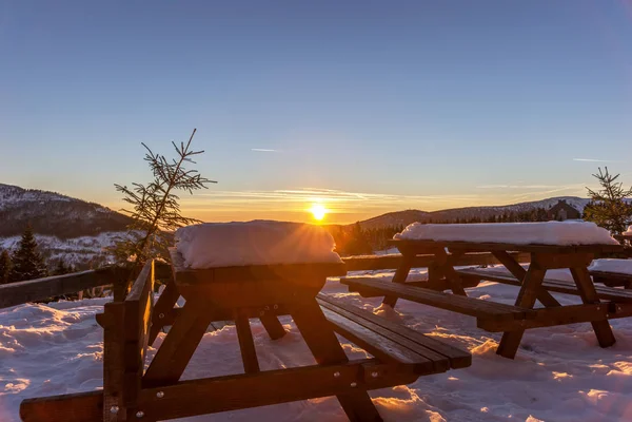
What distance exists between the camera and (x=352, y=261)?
286 inches

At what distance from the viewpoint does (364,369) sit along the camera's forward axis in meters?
2.30

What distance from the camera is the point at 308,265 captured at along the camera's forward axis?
231 centimetres

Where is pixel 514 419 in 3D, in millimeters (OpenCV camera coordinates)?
(1257, 1317, 2646)

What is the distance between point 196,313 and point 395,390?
176 cm

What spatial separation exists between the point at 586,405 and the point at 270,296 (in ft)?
7.63

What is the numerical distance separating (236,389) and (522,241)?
127 inches

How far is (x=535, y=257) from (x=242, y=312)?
2.88 meters

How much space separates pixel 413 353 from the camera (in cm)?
239

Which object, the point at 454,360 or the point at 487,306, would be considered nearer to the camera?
the point at 454,360

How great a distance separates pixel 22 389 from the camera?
10.7ft

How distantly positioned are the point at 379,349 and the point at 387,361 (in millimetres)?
107

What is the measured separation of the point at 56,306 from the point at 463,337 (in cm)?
654

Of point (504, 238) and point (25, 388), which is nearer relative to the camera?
point (25, 388)

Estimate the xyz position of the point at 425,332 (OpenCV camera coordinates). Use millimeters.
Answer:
(1311, 1463, 5027)

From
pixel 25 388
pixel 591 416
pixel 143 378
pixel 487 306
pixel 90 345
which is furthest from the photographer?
pixel 90 345

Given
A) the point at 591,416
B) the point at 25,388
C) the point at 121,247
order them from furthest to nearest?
the point at 121,247, the point at 25,388, the point at 591,416

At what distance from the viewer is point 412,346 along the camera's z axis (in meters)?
2.55

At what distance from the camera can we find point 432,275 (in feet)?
20.4

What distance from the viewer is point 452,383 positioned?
3365mm

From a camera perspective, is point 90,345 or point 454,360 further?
point 90,345

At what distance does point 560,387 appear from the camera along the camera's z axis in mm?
3225

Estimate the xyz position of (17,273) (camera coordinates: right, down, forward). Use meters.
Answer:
(-23.49, 4.93, 32.88)
